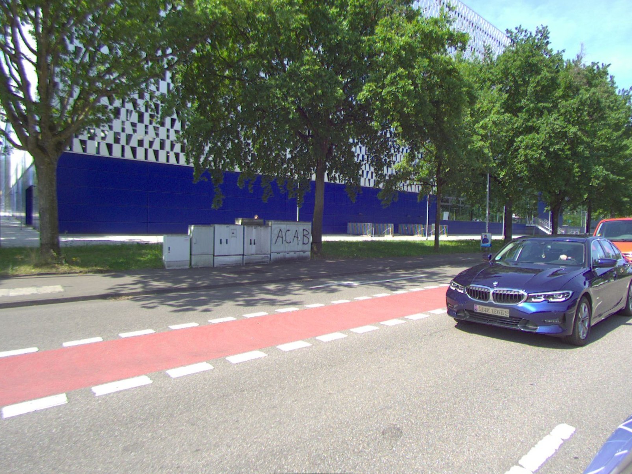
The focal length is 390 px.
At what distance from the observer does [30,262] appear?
1107 cm

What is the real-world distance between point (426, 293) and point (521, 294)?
4.26 metres

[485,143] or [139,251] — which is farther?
[485,143]

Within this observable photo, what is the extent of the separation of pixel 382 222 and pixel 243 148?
25.1 metres

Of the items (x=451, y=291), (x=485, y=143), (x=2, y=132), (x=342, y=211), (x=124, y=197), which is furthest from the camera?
(x=342, y=211)

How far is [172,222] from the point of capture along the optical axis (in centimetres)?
2749

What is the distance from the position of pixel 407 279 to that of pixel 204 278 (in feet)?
20.1

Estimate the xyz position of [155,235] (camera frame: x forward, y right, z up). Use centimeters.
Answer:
(2660, -1089, 10)

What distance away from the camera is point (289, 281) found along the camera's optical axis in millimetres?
11757

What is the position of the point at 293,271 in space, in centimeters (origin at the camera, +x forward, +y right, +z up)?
(1317, -75, -113)

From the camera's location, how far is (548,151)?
95.2 ft

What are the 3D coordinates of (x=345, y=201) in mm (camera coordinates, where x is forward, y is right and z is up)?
(38158, 2808, 3319)

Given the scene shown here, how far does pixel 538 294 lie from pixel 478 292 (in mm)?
744

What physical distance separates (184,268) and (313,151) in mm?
6879

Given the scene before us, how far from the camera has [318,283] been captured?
11.4 m

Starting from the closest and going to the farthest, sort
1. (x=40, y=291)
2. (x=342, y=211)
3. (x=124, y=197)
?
(x=40, y=291) → (x=124, y=197) → (x=342, y=211)

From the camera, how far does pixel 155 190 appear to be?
26.7 m

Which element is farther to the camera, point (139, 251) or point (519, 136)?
point (519, 136)

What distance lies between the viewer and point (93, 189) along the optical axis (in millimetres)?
24286

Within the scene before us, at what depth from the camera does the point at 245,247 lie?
14.6 meters

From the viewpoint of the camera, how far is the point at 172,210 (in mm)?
27452

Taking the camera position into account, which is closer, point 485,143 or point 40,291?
point 40,291

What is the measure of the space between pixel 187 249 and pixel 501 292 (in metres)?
10.5
